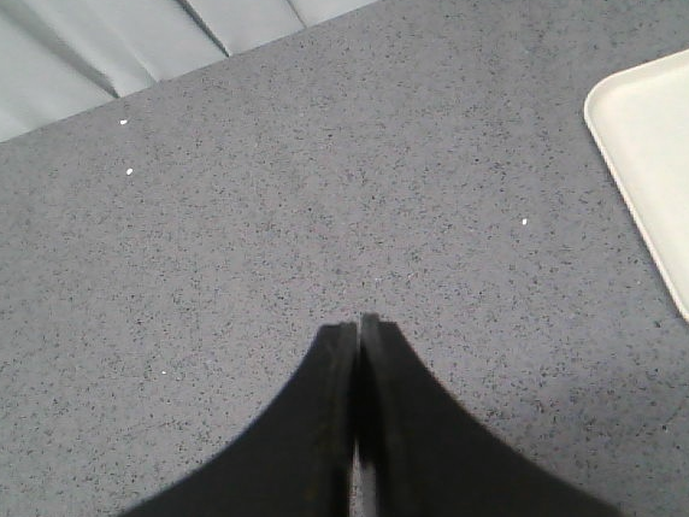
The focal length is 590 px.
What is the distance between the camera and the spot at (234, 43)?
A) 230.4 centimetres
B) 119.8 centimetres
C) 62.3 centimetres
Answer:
C
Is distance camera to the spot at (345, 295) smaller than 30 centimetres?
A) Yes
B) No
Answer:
B
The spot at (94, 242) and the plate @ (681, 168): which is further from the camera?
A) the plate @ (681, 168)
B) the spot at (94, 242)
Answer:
B
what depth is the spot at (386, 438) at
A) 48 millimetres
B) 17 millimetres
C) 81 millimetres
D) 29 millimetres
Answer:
C
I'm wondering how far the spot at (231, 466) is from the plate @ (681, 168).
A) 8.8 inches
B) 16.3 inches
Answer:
B
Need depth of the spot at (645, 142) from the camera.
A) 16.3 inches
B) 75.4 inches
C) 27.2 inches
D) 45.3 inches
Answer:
A
